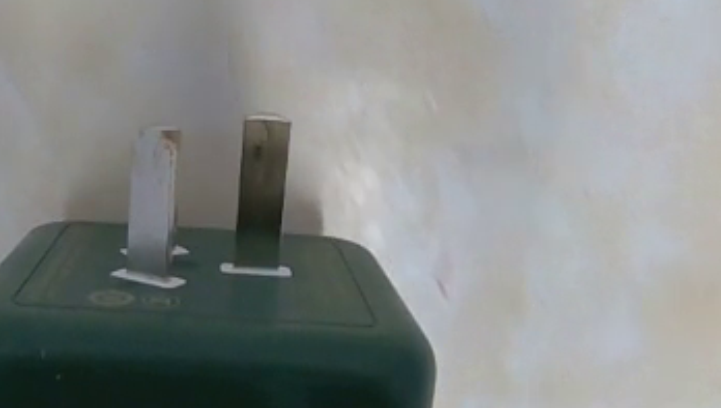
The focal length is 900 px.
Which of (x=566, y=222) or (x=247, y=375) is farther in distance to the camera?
(x=566, y=222)

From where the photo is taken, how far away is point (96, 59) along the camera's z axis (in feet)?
0.48

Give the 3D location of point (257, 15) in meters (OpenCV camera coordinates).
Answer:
(-0.018, -0.031, 0.151)

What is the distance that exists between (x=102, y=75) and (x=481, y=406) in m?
0.10

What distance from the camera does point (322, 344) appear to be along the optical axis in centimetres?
9.7

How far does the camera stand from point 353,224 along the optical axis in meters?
0.16

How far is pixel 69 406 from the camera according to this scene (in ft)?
0.30

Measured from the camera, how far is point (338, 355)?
0.10 meters

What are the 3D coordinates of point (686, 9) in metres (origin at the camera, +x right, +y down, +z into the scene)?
(0.056, -0.033, 0.171)

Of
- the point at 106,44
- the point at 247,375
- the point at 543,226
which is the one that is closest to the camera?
the point at 247,375

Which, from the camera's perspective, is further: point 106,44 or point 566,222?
point 566,222

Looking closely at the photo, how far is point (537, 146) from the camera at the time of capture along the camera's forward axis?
6.68 inches

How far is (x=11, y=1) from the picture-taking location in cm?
14.0

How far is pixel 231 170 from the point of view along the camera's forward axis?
0.16 meters

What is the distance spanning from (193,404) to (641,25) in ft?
0.37

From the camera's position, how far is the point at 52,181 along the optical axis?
14.8 cm

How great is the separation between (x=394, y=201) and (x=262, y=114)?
2.9 cm

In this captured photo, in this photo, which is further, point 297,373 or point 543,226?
point 543,226

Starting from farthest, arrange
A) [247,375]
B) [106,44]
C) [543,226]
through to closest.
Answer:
[543,226] > [106,44] > [247,375]

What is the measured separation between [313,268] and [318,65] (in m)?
0.04

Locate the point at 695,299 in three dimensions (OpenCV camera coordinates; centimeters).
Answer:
(6.4, 1.9, 18.6)

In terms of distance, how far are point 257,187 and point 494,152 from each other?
49 millimetres
